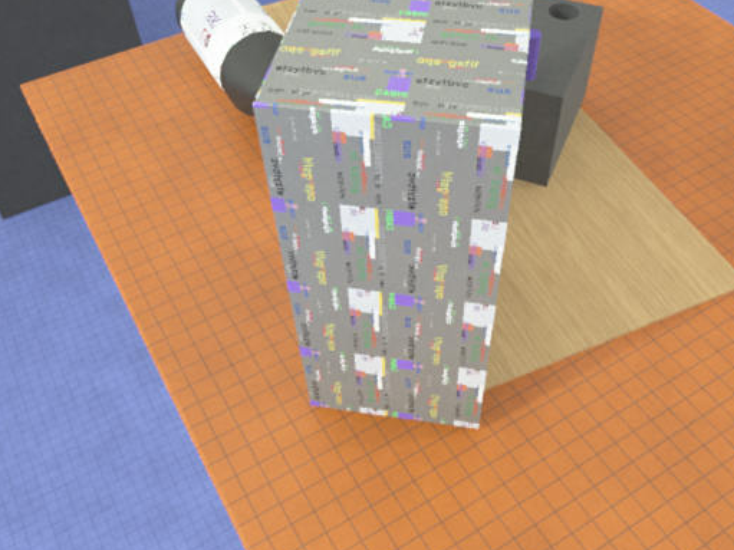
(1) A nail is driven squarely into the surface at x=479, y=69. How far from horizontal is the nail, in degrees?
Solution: 90
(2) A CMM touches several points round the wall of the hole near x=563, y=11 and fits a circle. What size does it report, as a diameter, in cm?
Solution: 2.2
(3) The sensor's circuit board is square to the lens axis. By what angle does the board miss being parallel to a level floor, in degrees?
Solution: 40
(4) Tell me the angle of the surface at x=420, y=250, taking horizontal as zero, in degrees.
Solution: 90
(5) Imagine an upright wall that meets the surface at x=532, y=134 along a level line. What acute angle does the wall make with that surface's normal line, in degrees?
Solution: 90
